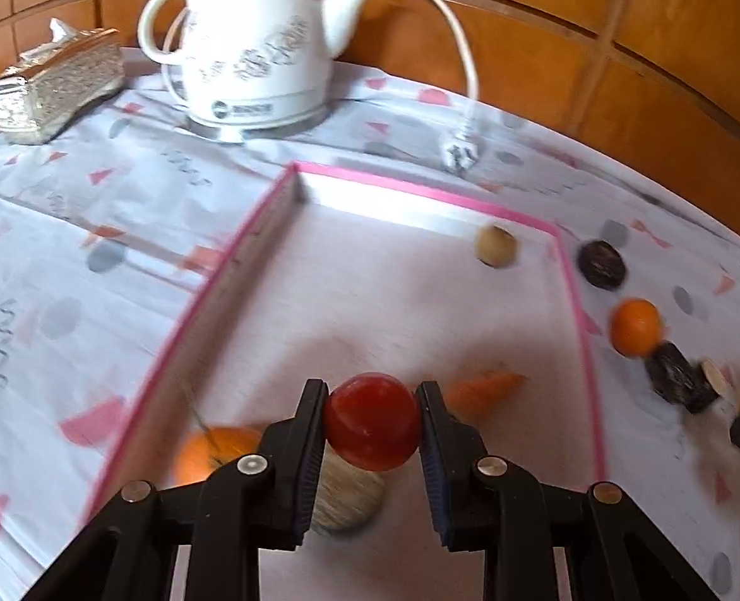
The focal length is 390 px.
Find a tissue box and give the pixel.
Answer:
[57,86]

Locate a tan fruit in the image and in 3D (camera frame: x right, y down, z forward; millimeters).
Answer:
(495, 245), at (78, -34, 232)

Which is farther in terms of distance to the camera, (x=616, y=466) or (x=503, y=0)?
(x=503, y=0)

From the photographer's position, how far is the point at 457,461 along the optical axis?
8.4 centimetres

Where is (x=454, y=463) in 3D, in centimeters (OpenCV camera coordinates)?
(1.9, 3.8, 8.3)

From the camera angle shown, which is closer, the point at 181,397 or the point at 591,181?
the point at 181,397

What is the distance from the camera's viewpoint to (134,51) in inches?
17.46

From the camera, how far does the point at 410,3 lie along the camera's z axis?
13.41 inches

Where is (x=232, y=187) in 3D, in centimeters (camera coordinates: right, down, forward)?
(-10.0, -8.2, 26.3)

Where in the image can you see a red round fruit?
[370, 420]

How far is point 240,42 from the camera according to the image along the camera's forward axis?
10.05 inches

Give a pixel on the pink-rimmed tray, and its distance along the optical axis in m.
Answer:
(422,193), 0.247 m

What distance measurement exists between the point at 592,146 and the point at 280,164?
0.372 m

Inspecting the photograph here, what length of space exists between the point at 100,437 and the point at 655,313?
32.1 centimetres

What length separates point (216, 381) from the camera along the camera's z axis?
0.167 metres

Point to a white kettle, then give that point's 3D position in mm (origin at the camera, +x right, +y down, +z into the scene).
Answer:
[252, 57], at (-97, -201, 266)

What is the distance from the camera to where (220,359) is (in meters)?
0.175

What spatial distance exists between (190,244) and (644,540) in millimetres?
257

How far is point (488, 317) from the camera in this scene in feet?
0.711

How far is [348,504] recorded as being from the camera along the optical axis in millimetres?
119

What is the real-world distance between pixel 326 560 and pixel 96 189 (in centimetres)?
31.4

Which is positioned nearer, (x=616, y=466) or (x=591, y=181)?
(x=616, y=466)
